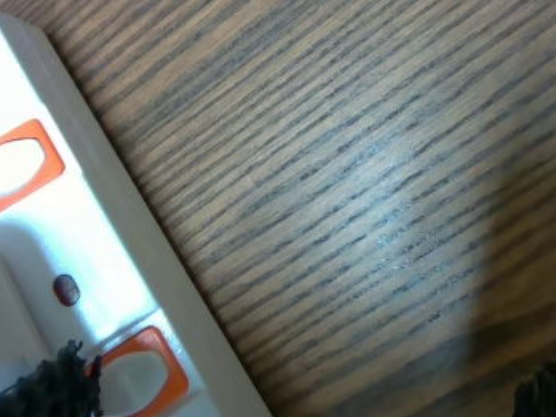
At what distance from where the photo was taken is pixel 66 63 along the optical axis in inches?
5.72

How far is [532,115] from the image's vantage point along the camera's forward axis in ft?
0.346

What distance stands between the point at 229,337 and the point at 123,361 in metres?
0.027

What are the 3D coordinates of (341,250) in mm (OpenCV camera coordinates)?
(15, 10, 120)

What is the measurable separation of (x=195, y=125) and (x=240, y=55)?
0.068ft

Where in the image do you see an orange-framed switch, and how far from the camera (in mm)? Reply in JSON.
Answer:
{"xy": [135, 379], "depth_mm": 110}

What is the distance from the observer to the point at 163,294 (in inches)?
4.56

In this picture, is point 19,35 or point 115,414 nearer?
point 115,414

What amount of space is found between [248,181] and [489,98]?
59 millimetres

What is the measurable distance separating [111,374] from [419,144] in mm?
82

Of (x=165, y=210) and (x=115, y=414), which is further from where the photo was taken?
(x=165, y=210)

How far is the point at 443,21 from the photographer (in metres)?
0.112

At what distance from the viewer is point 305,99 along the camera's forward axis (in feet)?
0.402

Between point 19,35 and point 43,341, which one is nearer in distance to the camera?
point 43,341

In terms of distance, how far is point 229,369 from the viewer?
0.390 feet

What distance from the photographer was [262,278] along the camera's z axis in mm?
126

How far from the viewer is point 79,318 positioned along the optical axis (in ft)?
0.369

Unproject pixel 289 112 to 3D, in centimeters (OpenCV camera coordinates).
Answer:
(0.3, -2.3, 12.4)
